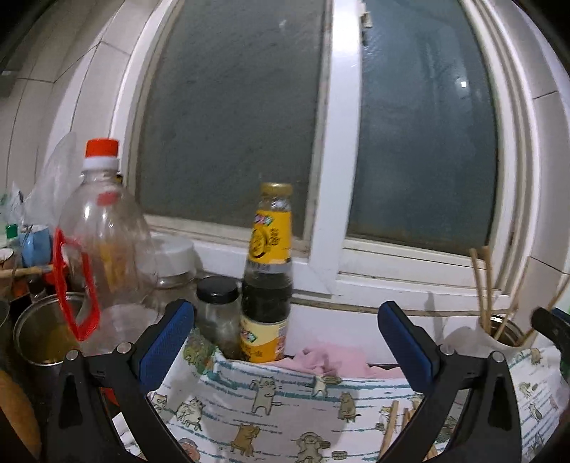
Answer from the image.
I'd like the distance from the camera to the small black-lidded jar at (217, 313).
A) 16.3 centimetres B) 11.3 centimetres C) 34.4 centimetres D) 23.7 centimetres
D)
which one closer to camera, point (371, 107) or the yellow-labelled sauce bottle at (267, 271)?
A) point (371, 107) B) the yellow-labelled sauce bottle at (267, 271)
B)
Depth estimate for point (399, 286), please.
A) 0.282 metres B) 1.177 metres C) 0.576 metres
A)
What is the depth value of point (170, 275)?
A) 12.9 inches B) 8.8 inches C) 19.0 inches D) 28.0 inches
B)
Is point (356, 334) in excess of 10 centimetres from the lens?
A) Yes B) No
A)
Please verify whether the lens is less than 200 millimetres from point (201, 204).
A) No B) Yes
A)
